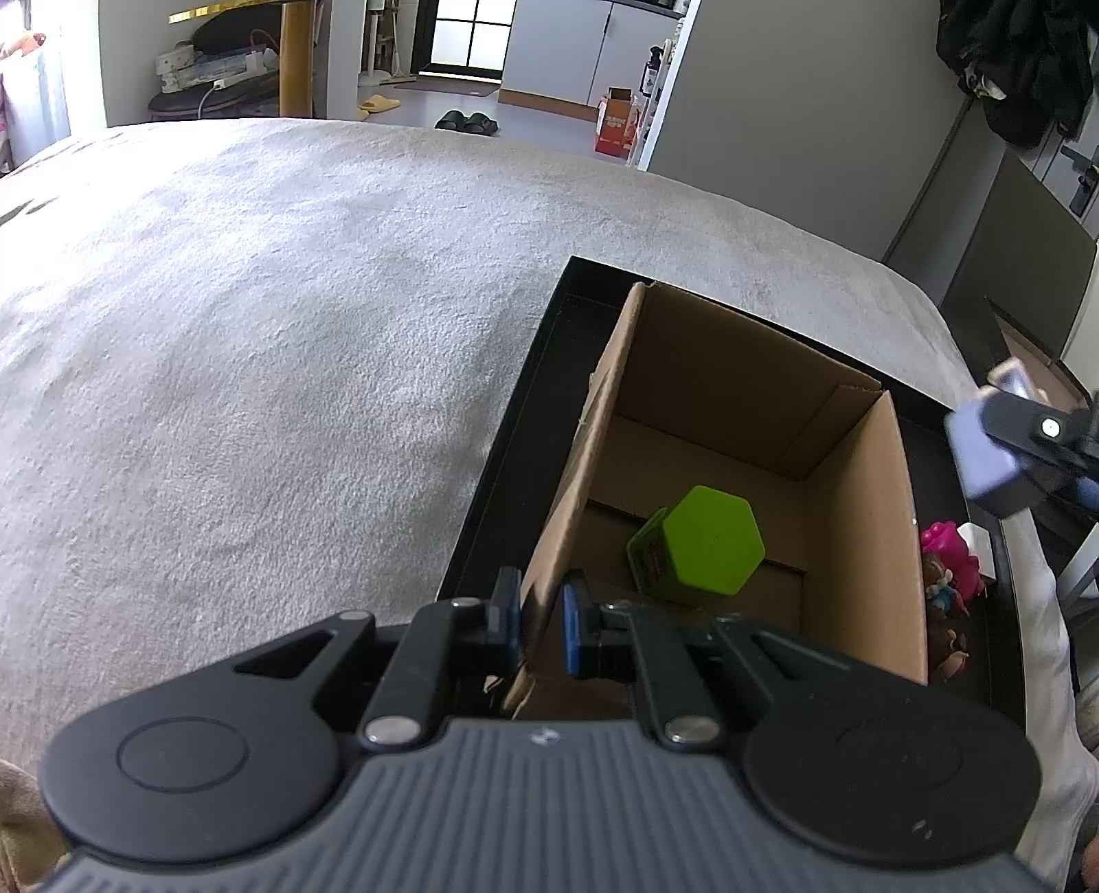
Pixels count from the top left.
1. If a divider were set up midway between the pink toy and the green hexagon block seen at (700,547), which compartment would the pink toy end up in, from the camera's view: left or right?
right
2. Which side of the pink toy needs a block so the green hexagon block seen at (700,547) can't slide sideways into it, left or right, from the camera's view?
left
